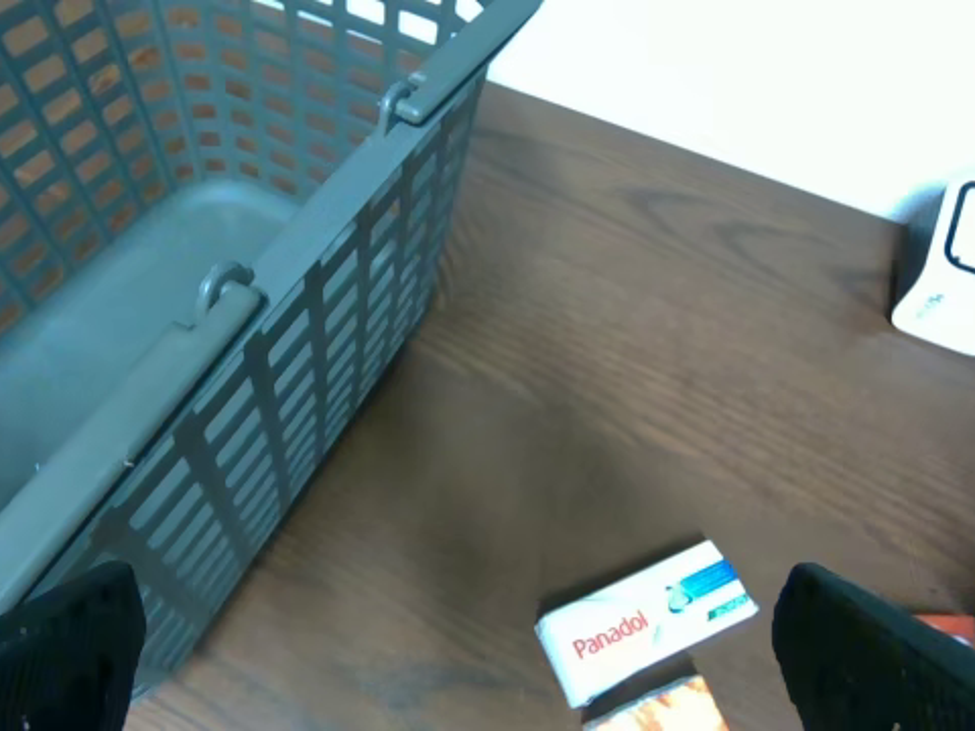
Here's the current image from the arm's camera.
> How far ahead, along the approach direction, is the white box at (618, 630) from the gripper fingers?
I'd say 20.9 cm.
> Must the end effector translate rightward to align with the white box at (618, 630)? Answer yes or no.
yes
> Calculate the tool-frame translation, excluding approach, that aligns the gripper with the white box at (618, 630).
Move 9.5 cm to the right and 23.8 cm down.
